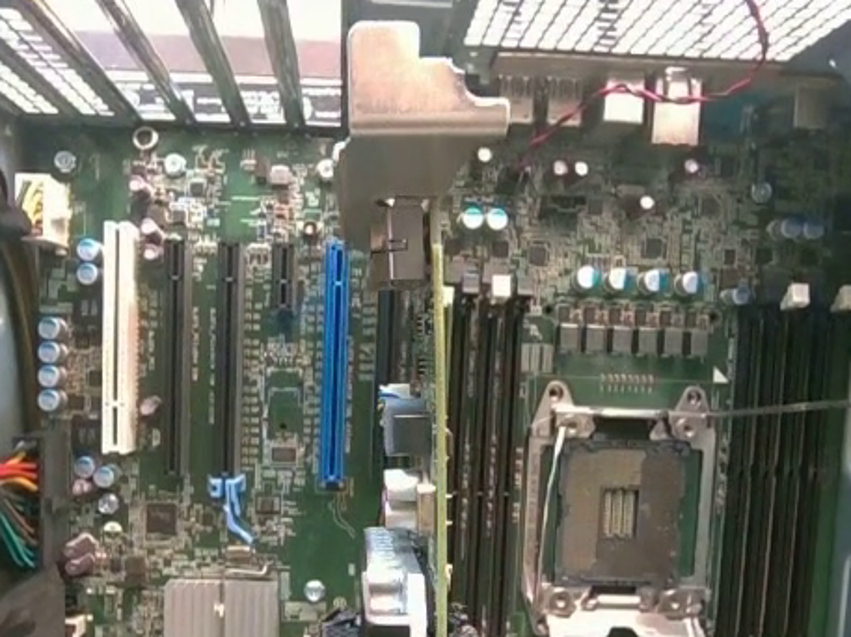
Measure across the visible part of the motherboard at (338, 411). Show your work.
Physical span ≈ 31.5 cm
Opposite edges: (49, 398), (840, 434)
Span in the image = √((840 − 49)² + (434 − 398)²) = 792 px
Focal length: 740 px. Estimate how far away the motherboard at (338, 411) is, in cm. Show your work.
Distance from the camera = focal length × physical span / span in the image = 740 × 31.5 / 792 = 29.4 cm
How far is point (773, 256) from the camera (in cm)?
28.9
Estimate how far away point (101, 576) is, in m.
0.292
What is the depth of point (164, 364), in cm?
28.5
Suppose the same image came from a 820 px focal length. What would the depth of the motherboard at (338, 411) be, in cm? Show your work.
Distance from the camera = focal length × physical span / span in the image = 820 × 31.5 / 792 = 32.6 cm
